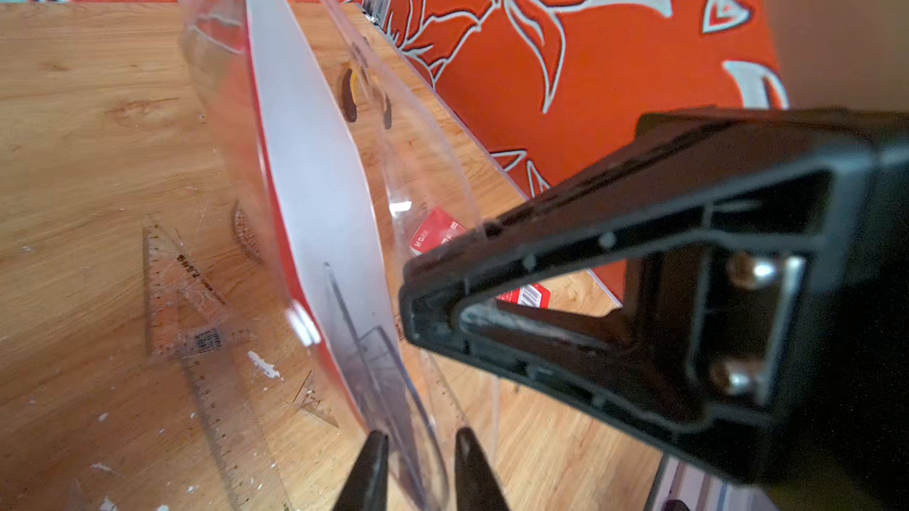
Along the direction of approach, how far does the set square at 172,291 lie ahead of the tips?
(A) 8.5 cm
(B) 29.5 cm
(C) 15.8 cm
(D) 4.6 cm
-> C
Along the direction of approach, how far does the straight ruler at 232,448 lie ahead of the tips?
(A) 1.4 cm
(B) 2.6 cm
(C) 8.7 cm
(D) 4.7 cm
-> C
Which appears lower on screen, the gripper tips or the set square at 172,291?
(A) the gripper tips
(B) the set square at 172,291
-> A
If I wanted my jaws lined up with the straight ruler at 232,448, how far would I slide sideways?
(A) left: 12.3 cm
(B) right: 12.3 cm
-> A
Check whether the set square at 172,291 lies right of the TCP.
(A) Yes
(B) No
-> B
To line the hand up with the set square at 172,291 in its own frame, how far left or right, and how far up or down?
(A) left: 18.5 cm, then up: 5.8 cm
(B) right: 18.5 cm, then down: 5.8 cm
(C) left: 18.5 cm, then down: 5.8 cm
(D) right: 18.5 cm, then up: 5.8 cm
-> C
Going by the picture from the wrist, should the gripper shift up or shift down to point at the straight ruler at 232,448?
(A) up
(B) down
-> B
